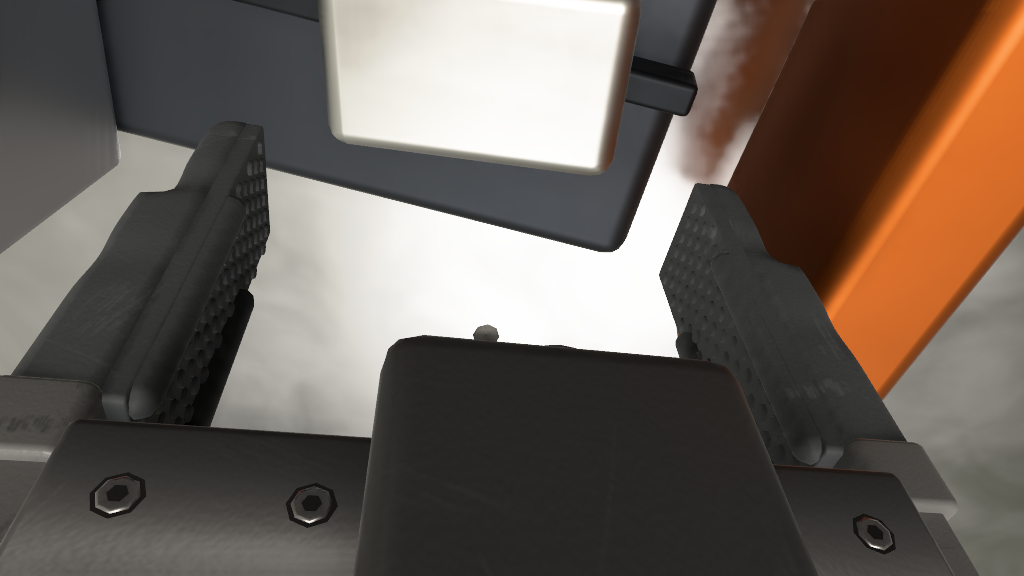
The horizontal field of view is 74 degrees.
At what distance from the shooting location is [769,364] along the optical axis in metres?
0.112

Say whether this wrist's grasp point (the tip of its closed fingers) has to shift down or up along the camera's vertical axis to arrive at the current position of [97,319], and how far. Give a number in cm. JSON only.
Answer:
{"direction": "down", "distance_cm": 2.3}

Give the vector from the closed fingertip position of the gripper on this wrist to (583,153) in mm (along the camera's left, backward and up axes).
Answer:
(-26, -22, 17)

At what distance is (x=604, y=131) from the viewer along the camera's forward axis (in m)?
0.175

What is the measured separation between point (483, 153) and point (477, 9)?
0.037 metres

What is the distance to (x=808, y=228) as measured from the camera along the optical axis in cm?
15.1

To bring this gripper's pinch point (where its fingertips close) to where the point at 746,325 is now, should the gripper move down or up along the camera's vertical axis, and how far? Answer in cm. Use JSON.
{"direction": "down", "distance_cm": 2.5}

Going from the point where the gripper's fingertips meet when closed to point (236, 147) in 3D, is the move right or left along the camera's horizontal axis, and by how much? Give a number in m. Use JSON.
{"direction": "left", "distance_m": 0.047}

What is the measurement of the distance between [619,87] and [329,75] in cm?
7.5

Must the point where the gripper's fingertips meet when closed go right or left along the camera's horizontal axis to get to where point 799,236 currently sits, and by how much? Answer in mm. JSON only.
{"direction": "right", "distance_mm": 73}

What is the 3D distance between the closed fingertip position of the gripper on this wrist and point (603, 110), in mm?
43

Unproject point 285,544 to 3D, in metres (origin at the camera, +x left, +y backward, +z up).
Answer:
(0.021, -0.063, -0.024)

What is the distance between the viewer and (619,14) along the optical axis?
0.516 ft

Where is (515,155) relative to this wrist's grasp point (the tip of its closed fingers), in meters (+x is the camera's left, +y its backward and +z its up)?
(-0.008, -0.025, 0.017)

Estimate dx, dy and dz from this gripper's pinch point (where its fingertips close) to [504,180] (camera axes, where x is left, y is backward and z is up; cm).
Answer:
(-0.5, -7.7, 1.8)

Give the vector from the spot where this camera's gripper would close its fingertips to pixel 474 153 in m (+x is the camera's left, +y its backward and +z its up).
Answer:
(0.003, -0.026, 0.018)

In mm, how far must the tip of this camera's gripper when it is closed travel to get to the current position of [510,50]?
41

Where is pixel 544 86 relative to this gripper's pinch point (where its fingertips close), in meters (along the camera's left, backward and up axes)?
(-0.015, -0.012, 0.032)

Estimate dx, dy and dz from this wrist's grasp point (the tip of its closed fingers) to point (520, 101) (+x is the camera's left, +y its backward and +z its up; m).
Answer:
(-0.009, -0.016, 0.029)

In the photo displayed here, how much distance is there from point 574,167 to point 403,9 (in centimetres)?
5.8
